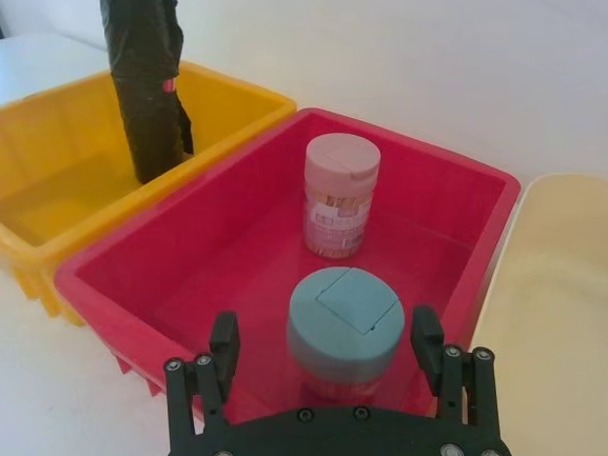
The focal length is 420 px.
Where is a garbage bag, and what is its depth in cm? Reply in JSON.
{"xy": [143, 73], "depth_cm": 29.5}
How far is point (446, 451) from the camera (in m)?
0.100
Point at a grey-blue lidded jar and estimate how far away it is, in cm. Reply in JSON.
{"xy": [346, 319], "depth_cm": 17.1}
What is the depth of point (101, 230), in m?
0.225
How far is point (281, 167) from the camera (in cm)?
33.3
